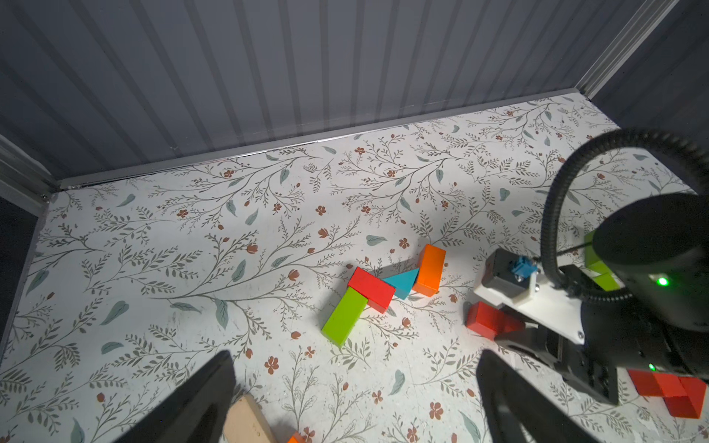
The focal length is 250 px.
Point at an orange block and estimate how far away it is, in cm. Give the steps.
Location: (432, 257)
Opposite edges: (424, 294), (434, 246)
Span in pixels = sqrt((434 - 424)**2 + (294 - 246)**2) = 49 px
Real span ~ 6.4 cm
Distance from the camera = focal length * real span / span in pixels = 250 * 6.4 / 49 = 32.7 cm
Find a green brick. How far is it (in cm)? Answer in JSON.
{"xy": [338, 326], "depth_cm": 29.5}
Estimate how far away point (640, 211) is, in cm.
15.3
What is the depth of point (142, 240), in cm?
36.1
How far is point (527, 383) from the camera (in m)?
0.075
